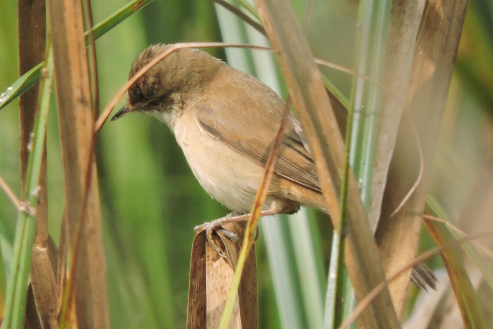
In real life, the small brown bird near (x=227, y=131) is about 5.1 in long.
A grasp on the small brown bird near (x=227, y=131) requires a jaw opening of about 1.5 in.
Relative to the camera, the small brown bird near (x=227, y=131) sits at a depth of 10.3 in.
